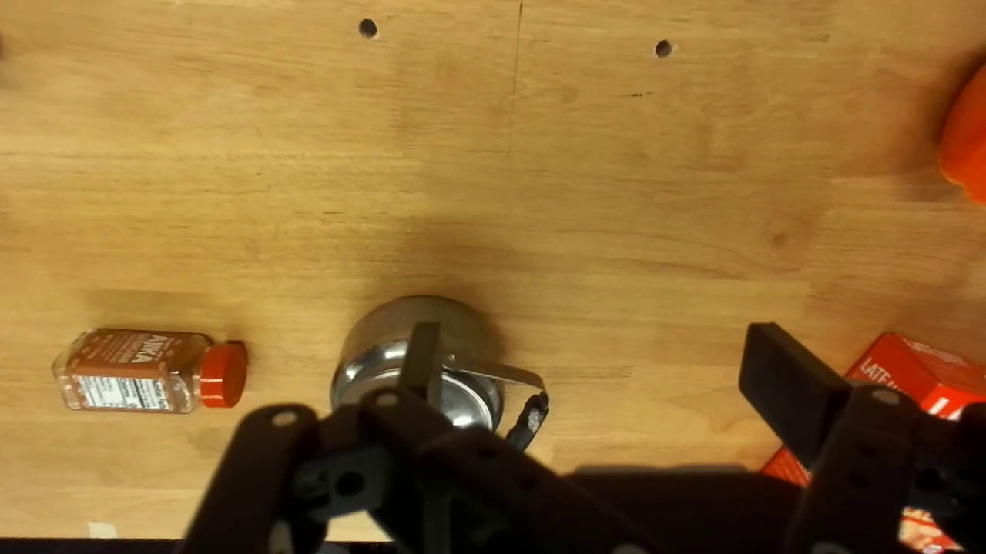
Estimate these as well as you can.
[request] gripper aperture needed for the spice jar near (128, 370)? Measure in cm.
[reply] Looks like 5.4 cm.
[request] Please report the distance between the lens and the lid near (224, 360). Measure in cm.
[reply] Looks like 37.8 cm.
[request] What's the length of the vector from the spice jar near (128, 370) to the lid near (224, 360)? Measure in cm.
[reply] Just about 5.6 cm.
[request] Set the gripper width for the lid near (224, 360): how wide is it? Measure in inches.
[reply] 1.3 in or so.
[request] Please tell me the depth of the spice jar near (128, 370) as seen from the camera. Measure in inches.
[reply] Estimated at 14.3 in.
